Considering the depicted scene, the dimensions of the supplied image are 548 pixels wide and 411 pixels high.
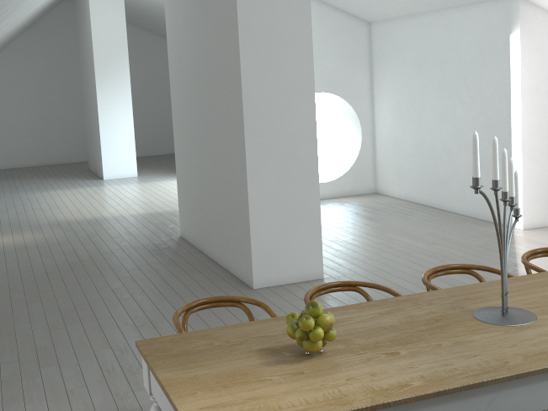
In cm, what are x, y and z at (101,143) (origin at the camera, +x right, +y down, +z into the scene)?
(-350, -125, 1494)

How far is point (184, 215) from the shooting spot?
29.4ft

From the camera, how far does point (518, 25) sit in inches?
327

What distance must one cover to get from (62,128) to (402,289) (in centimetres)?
1381

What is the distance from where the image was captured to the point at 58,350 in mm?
5495

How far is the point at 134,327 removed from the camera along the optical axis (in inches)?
234

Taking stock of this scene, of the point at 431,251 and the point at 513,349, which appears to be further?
the point at 431,251

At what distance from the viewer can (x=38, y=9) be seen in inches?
527

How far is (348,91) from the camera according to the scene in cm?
1135

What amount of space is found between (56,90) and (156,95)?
254 centimetres

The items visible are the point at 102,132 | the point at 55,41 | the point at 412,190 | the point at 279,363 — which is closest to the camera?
the point at 279,363

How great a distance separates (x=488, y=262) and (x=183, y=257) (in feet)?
10.4

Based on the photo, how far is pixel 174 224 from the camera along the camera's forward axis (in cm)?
1004

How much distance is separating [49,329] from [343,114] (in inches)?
820

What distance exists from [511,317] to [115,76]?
1264 cm

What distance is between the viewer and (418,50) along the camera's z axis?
10191mm

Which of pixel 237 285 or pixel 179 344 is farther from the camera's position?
pixel 237 285

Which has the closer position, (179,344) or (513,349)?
(513,349)

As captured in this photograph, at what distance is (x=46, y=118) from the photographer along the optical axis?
18.4 m

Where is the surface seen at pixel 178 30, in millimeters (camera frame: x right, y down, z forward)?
(-1074, -1974, 8303)

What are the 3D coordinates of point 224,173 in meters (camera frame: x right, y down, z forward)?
(-0.49, -0.32, 7.29)

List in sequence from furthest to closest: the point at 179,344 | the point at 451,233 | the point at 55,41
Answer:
1. the point at 55,41
2. the point at 451,233
3. the point at 179,344

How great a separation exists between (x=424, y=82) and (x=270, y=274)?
4502mm
